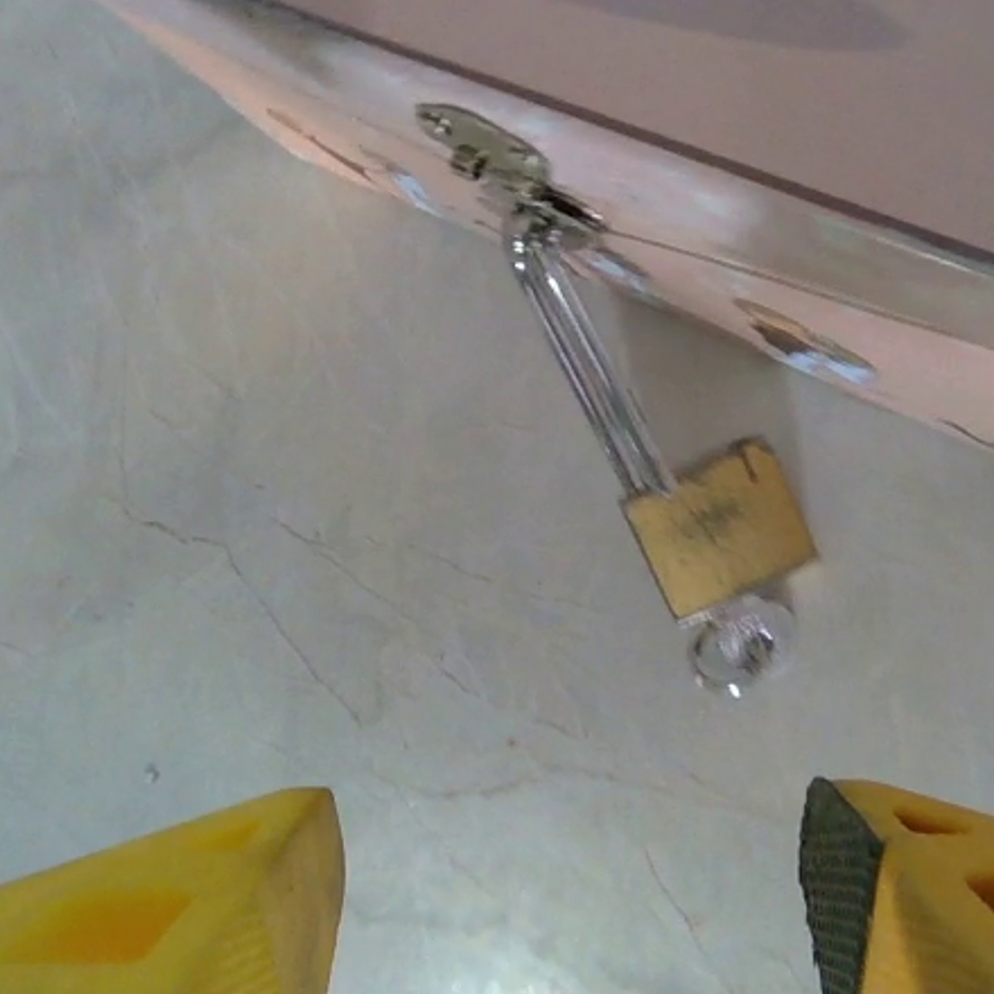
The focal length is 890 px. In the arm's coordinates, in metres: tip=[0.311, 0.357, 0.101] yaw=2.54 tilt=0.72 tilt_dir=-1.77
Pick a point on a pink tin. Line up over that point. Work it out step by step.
Pink tin: at (931, 91)
Spot straight below the gripper: (716, 760)
Gap right in the image ≈ 0.040 m
Gap up in the image ≈ 0.077 m
Image right, in the arm's axes = (cos(yaw), sin(yaw)) = (cos(2.54), sin(2.54)) = (-0.824, 0.566)
Image up, in the arm's axes = (-sin(yaw), cos(yaw)) = (-0.566, -0.824)
Move = gap right × image right + gap up × image up = 0.040 × (-0.824, 0.566) + 0.077 × (-0.566, -0.824) = (-0.077, -0.041) m
Goal = tip + move = (0.311, 0.357) + (-0.077, -0.041) = (0.234, 0.316) m
Length of the move = √((-0.077)² + (-0.041)²) = 0.087 m
Lined up before moving (within 0.02 m)? 0.087 ≥ 0.02, so no
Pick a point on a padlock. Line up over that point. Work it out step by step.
Padlock: at (717, 532)
Spot straight below the gripper: (716, 760)
Gap right in the image ≈ 0.005 m
Gap up in the image ≈ 0.042 m
Image right, in the arm's axes = (cos(yaw), sin(yaw)) = (cos(2.54), sin(2.54)) = (-0.824, 0.566)
Image up, in the arm's axes = (-sin(yaw), cos(yaw)) = (-0.566, -0.824)
Move = gap right × image right + gap up × image up = 0.005 × (-0.824, 0.566) + 0.042 × (-0.566, -0.824) = (-0.028, -0.032) m
Goal = tip + move = (0.311, 0.357) + (-0.028, -0.032) = (0.283, 0.325) m
Length of the move = √((-0.028)² + (-0.032)²) = 0.043 m
Lined up before moving (within 0.02 m)? 0.043 ≥ 0.02, so no
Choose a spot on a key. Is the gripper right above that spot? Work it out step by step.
Key: at (735, 640)
Spot straight below the gripper: (716, 760)
Gap right in the image ≈ 0.004 m
Gap up in the image ≈ 0.024 m
Image right, in the arm's axes = (cos(yaw), sin(yaw)) = (cos(2.54), sin(2.54)) = (-0.824, 0.566)
Image up, in the arm's axes = (-sin(yaw), cos(yaw)) = (-0.566, -0.824)
Move = gap right × image right + gap up × image up = 0.004 × (-0.824, 0.566) + 0.024 × (-0.566, -0.824) = (-0.017, -0.018) m
Goal = tip + move = (0.311, 0.357) + (-0.017, -0.018) = (0.294, 0.339) m
Length of the move = √((-0.017)² + (-0.018)²) = 0.025 m
Lined up (within 0.02 m)? 0.025 ≥ 0.02, so no
